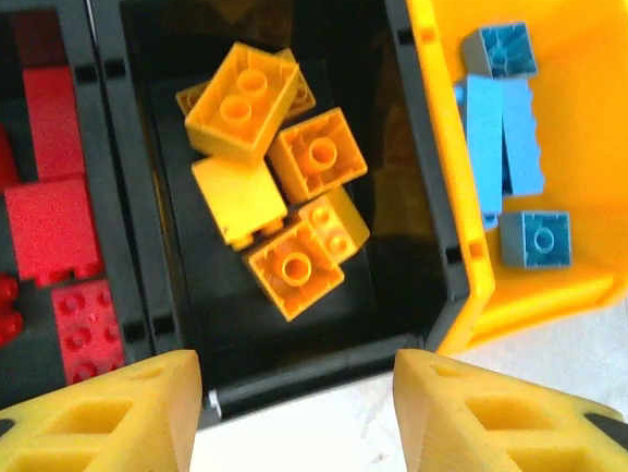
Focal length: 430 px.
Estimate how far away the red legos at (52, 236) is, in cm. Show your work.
True span ≈ 4.2 cm
Opposite edges: (44, 183), (60, 278)
Apparent span = √((60 - 44)² + (278 - 183)²) = 96 px
Distance from the camera = focal length · true span / apparent span = 430 · 4.2 / 96 = 18.8 cm
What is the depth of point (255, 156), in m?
0.183
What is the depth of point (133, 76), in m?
0.156
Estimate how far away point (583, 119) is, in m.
0.229
